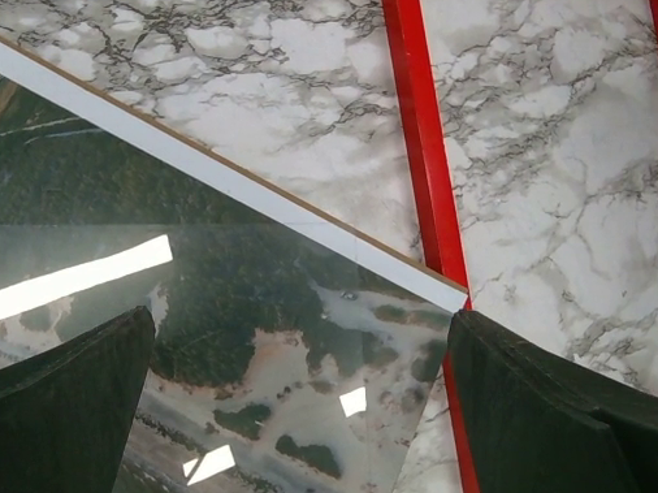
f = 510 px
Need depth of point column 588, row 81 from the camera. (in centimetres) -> It's about 47.3 cm away.
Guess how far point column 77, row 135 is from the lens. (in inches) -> Looks like 11.5 in.
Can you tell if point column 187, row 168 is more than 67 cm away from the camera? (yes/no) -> no
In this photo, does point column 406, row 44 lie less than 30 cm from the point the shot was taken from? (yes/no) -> no
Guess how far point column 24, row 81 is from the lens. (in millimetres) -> I'd estimate 286 mm.
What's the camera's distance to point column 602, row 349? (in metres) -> 0.436 m or so.
